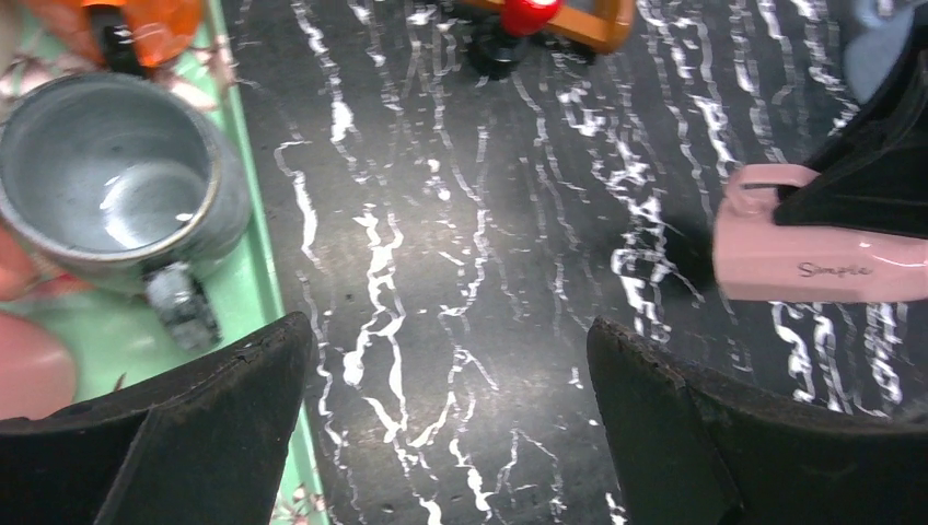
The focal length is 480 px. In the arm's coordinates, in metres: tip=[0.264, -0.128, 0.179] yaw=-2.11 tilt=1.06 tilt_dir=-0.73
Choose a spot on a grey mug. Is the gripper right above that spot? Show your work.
Grey mug: at (109, 175)
Spot straight below the gripper: (368, 330)
Error right in the image ≈ -0.146 m
Error up in the image ≈ 0.083 m
Image right, in the arm's axes = (cos(yaw), sin(yaw)) = (cos(-2.11), sin(-2.11)) = (-0.513, -0.858)
Image up, in the arm's axes = (-sin(yaw), cos(yaw)) = (0.858, -0.513)
Move = error right * image right + error up * image up = -0.146 * (-0.513, -0.858) + 0.083 * (0.858, -0.513) = (0.146, 0.083) m
Goal = tip + move = (0.264, -0.128) + (0.146, 0.083) = (0.410, -0.045) m
Length of the move = sqrt(0.146^2 + 0.083^2) = 0.168 m
Lined up (within 0.02 m)? 0.168 >= 0.02, so no
